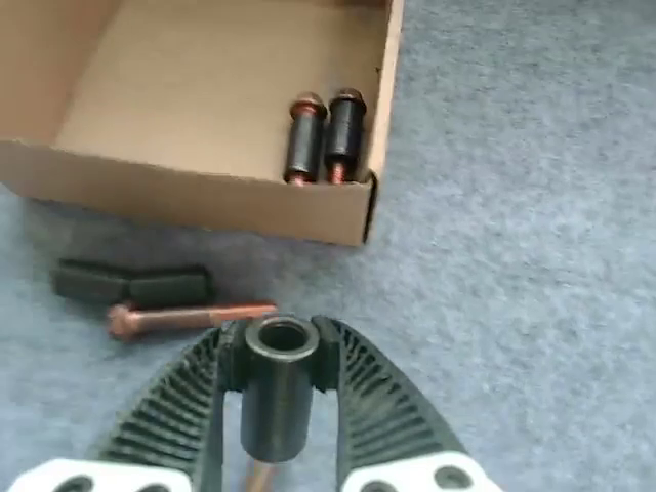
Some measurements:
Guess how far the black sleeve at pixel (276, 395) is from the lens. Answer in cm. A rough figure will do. 11 cm
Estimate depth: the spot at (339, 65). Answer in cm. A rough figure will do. 28 cm
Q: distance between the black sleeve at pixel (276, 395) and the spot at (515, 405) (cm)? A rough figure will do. 14 cm
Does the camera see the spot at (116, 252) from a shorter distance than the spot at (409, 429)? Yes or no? no
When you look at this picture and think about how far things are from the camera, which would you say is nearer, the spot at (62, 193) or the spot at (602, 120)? the spot at (62, 193)
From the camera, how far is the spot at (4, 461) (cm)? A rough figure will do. 20 cm
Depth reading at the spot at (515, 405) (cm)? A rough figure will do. 20 cm
